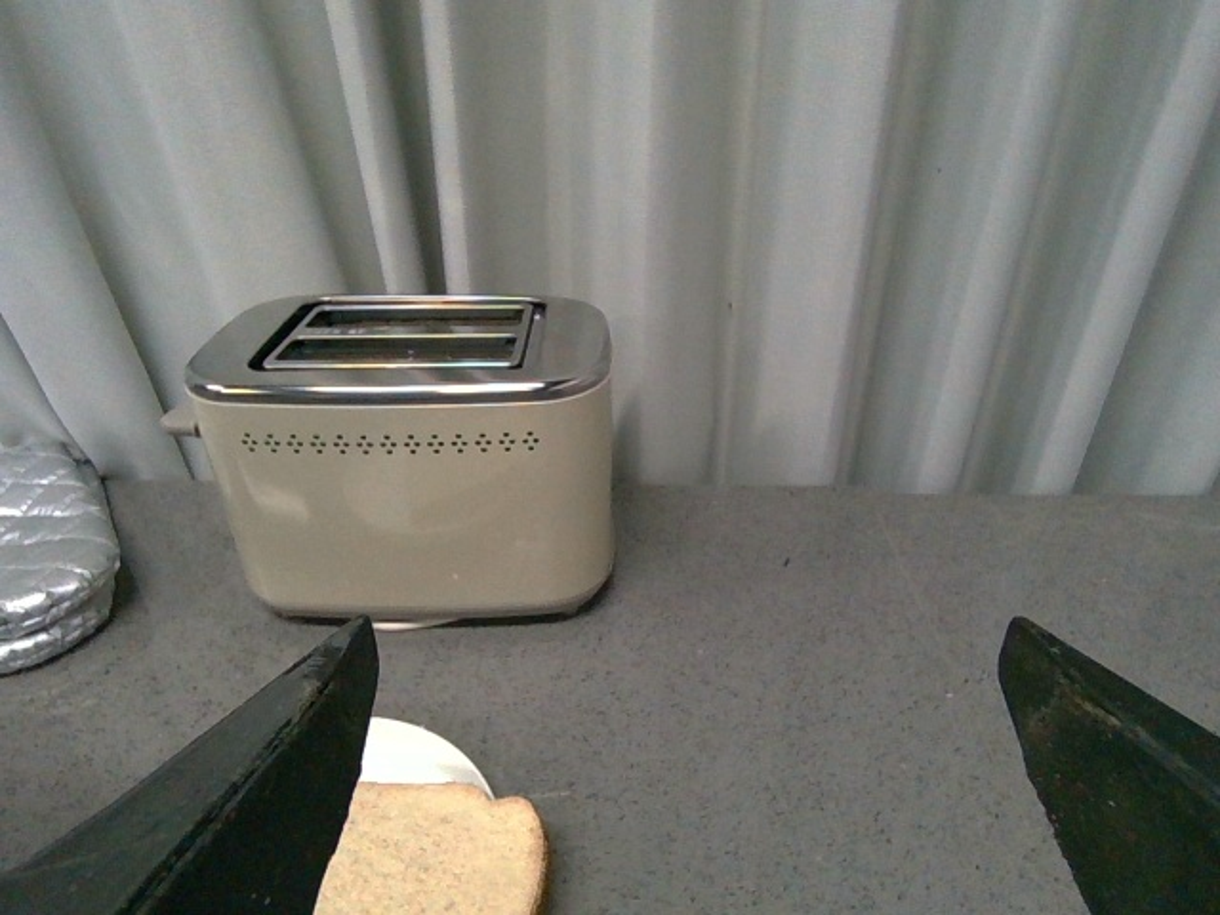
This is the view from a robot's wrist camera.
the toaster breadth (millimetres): 239
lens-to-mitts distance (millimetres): 509
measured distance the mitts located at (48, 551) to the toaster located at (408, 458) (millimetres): 282
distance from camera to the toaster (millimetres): 435
